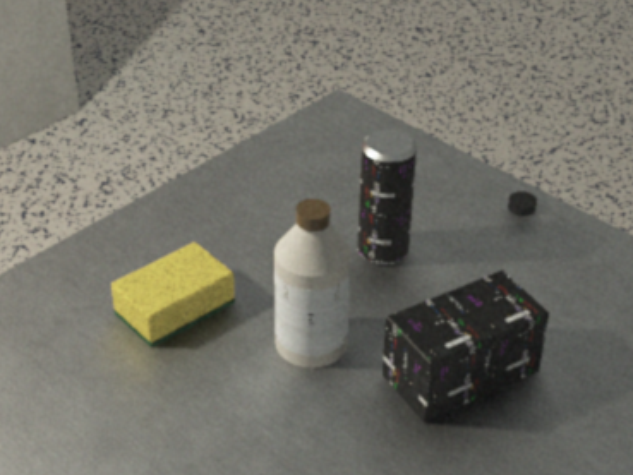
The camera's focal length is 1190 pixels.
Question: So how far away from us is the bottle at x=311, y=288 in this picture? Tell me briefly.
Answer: The bottle at x=311, y=288 sits about 40.6 inches away.

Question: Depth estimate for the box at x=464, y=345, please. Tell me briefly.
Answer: It's roughly 39.7 inches from the lens.

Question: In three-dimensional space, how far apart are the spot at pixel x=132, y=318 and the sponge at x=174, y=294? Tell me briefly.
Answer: They're about 1.8 inches apart.

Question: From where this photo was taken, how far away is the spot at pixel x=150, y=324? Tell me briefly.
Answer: Its depth is about 42.9 inches.

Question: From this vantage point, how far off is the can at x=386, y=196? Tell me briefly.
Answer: I'd estimate 45.3 inches.

